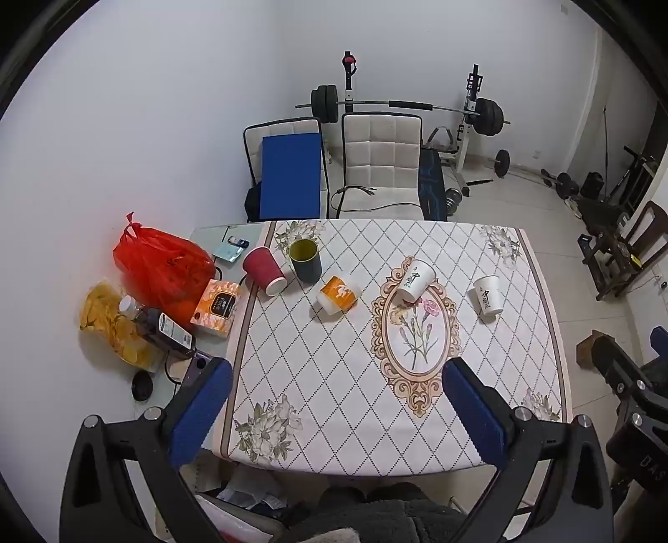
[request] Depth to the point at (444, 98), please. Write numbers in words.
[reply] sixty-six inches
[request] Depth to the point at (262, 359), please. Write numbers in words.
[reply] twenty-two inches
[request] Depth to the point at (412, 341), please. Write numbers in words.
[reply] twenty-two inches
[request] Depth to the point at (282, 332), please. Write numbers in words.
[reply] twenty-four inches
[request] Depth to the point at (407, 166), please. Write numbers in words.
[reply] forty-nine inches
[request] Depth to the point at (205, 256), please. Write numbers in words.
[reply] twenty-six inches
